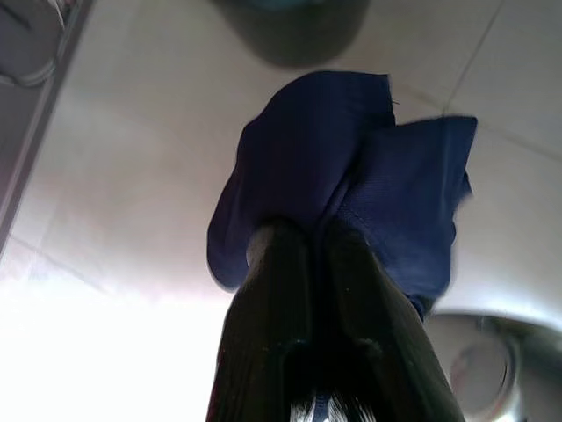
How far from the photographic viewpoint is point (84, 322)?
28.16 inches

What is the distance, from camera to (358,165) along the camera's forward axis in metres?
0.105

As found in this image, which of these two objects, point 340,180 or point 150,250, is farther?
point 150,250

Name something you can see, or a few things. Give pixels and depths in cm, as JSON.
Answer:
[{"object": "bunched navy cloth", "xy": [350, 177], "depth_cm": 10.2}]

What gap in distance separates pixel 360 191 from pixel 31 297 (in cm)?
87.9

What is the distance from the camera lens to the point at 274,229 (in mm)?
85

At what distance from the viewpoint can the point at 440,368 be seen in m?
0.061

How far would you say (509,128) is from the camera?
57.1 cm

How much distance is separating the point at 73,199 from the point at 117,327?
0.274 m

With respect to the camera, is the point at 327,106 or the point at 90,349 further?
the point at 90,349

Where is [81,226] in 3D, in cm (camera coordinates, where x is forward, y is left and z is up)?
(71.4, 41.2, -4.0)

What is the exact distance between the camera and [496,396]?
27.4 cm

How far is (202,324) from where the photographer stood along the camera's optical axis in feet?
2.151

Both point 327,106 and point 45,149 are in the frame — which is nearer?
point 327,106

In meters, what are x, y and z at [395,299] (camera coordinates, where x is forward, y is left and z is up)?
(0.065, -0.020, -0.017)

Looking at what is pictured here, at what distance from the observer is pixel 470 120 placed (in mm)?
134

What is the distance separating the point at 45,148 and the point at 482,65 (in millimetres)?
847

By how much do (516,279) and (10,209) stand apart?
0.967m
